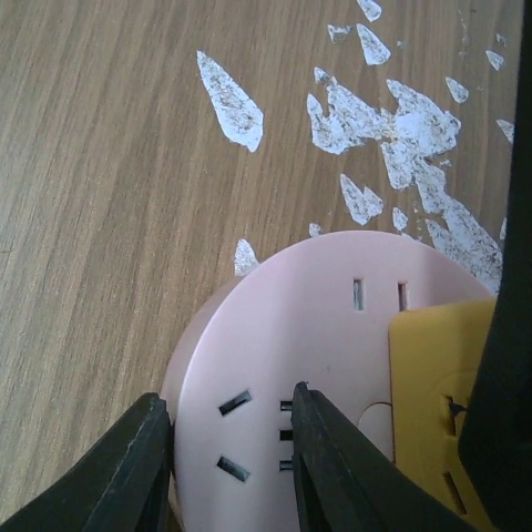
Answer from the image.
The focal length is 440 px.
If this image were rotated 180 degrees, on which side of the yellow block located at x=436, y=343 would the round pink socket located at x=308, y=316 be, left or right? Answer: right
Seen from the camera, is the motion left or right when the hand shifts sideways from where the round pink socket located at x=308, y=316 is to where the yellow block located at x=436, y=343 is? Answer: right
